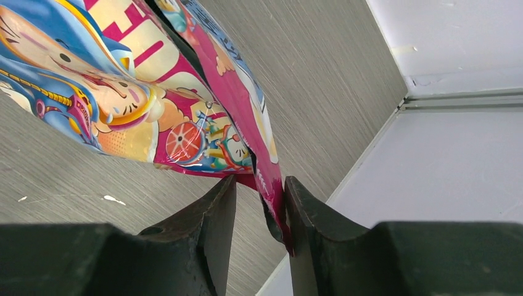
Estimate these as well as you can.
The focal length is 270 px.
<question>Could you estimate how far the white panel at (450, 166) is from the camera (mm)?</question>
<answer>around 476 mm</answer>
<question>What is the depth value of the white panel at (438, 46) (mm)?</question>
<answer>around 513 mm</answer>
